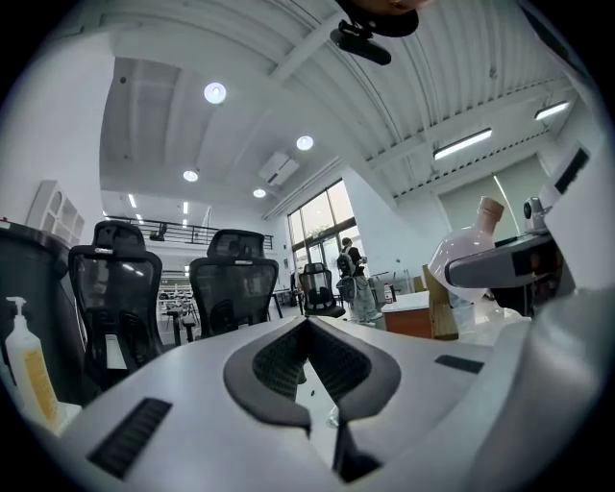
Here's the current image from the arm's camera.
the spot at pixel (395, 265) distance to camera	129 in
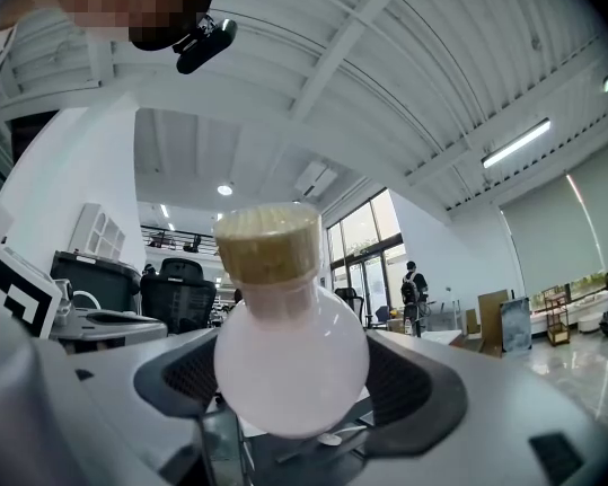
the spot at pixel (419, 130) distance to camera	62 in
